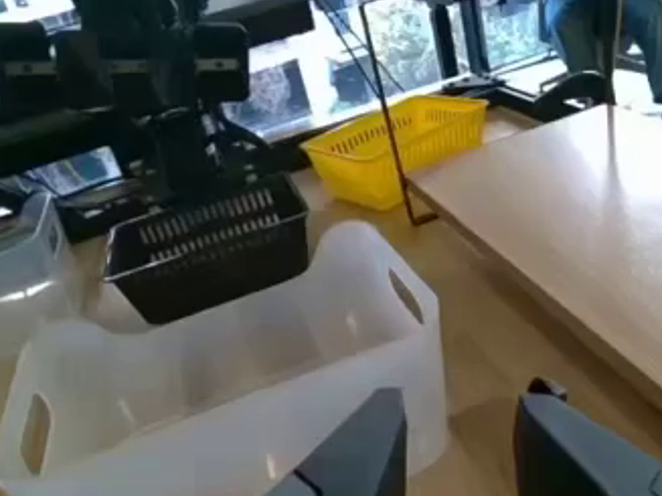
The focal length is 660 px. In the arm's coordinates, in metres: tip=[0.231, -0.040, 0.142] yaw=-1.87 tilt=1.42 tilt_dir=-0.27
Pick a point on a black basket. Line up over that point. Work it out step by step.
Black basket: pixel (207, 252)
Spot straight below the gripper: below the picture
Offset right in the picture ≈ -0.178 m
Offset up in the picture ≈ 0.354 m
Picture right, in the arm's axes = (cos(yaw), sin(yaw)) = (cos(-1.87), sin(-1.87)) = (-0.295, -0.956)
Picture up, in the arm's axes = (-sin(yaw), cos(yaw)) = (0.956, -0.295)
Move = offset right * picture right + offset up * picture up = -0.178 * (-0.295, -0.956) + 0.354 * (0.956, -0.295) = (0.391, 0.066) m
Goal = tip + move = (0.231, -0.040) + (0.391, 0.066) = (0.622, 0.026) m
Length of the move = sqrt(0.391^2 + 0.066^2) = 0.397 m
Lined up already (within 0.02 m)? 0.397 >= 0.02, so no
